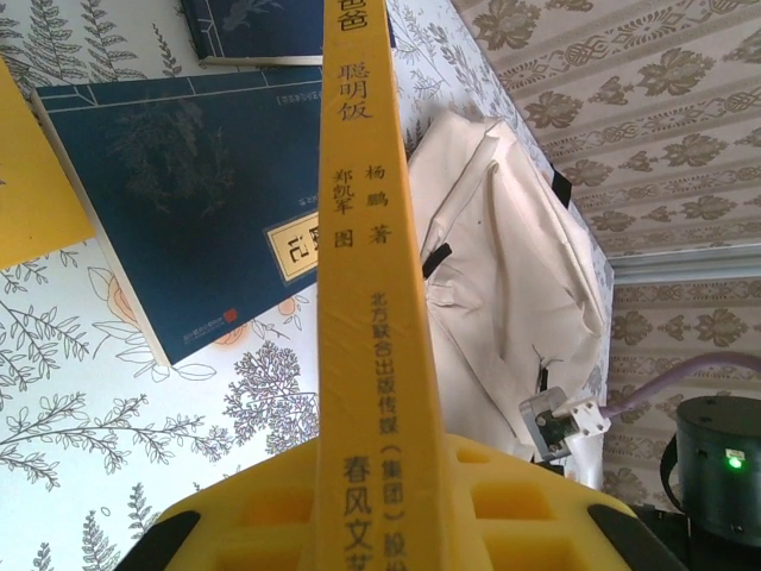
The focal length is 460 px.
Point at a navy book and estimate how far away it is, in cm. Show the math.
Pixel: (192, 171)
Opposite edges: (176, 79), (198, 349)
Apparent size = √((198 - 176)² + (349 - 79)²) = 271 px
Physical size ≈ 13.4 cm
Depth = focal length × physical size / apparent size = 460 × 13.4 / 271 = 22.7 cm
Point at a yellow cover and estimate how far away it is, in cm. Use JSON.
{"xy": [43, 219], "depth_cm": 17.6}
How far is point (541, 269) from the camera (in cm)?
47.6
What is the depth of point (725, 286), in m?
0.787
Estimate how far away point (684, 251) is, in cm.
81.6
